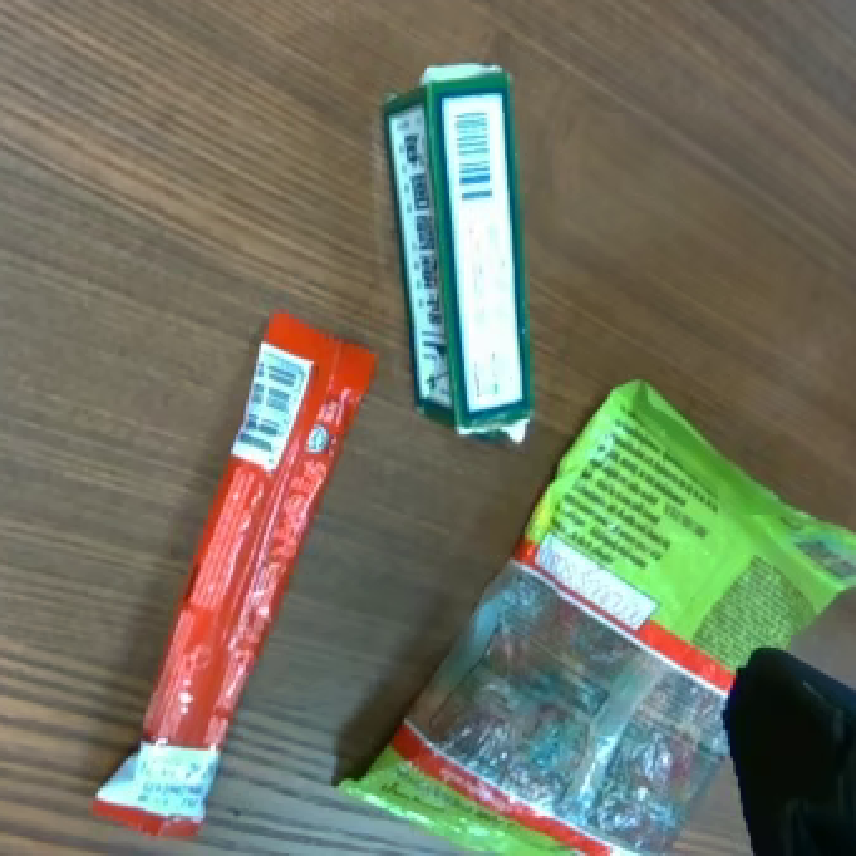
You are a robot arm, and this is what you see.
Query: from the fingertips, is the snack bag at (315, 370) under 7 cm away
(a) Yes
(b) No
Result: (b)
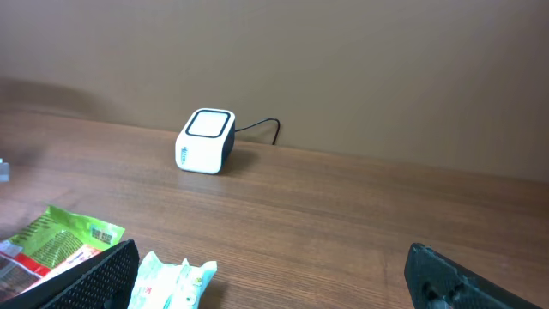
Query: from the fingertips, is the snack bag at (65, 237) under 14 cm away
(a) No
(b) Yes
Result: (a)
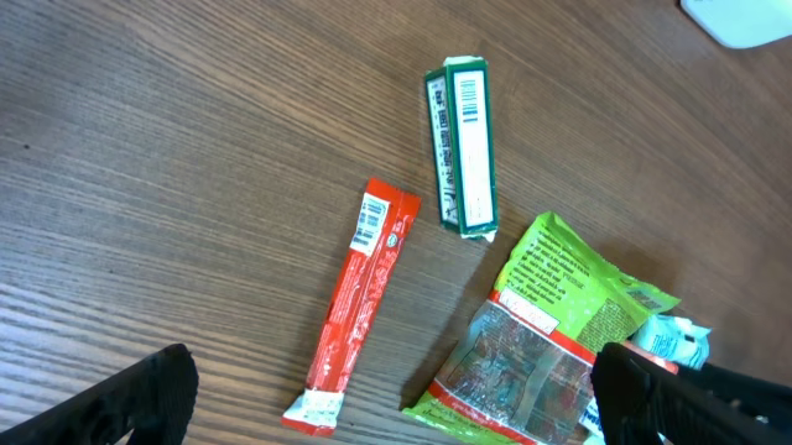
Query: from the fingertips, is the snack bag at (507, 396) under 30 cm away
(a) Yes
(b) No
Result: (a)
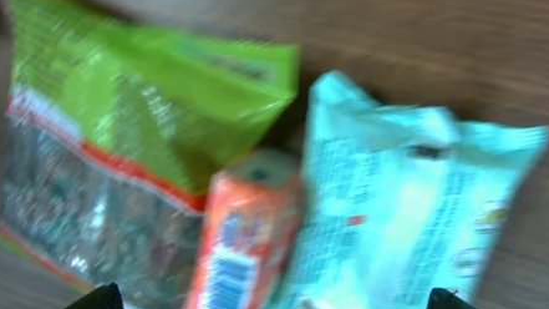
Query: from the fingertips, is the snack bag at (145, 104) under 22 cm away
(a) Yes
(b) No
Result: (a)
